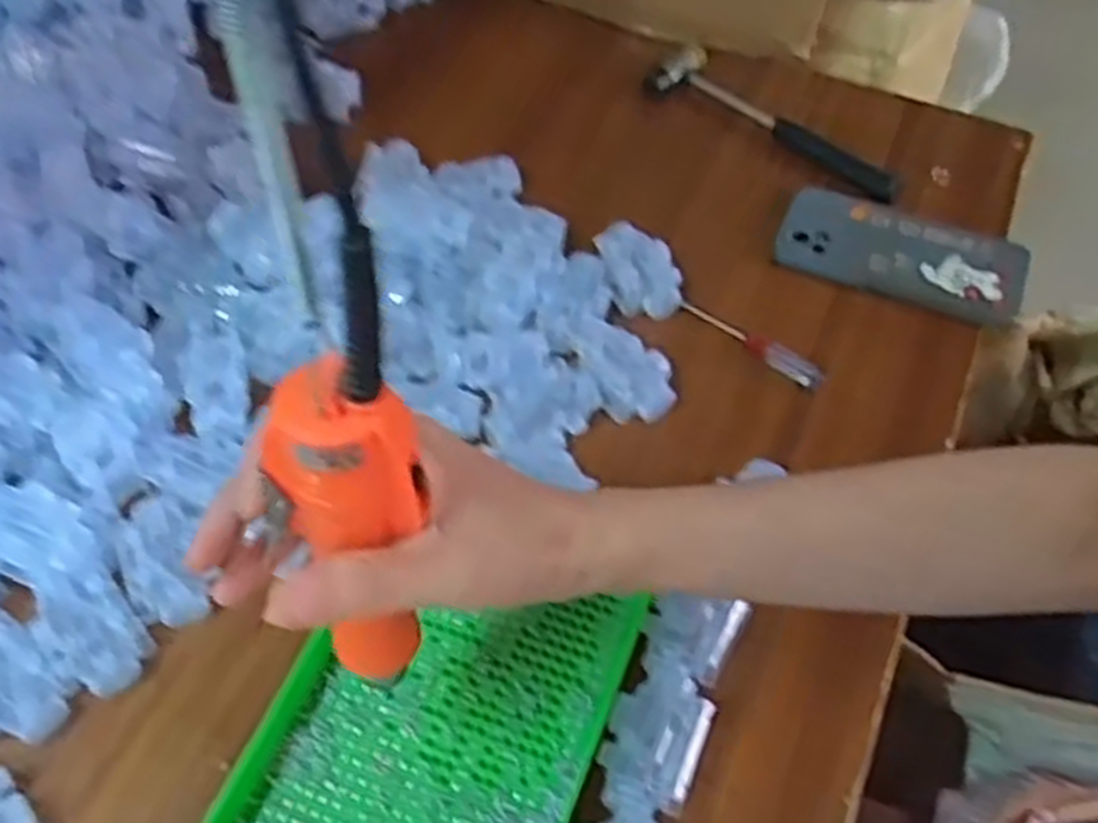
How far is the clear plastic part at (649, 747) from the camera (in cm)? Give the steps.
Opposite edges: (672, 672), (621, 822)
Actual size across the line of sight ≈ 7.6 cm
Apparent size = √((672 - 621)² + (822 - 672)²) = 158 px
Focal length ≈ 1030 px
Distance from the camera = focal length · actual size / apparent size = 1030 · 7.6 / 158 = 49.5 cm
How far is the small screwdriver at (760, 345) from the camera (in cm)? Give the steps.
Opposite edges: (683, 300), (819, 384)
Actual size across the line of sight ≈ 10.2 cm
Apparent size = √((819 - 683)² + (384 - 300)²) = 160 px
Distance from the camera = focal length · actual size / apparent size = 1030 · 10.2 / 160 = 65.7 cm
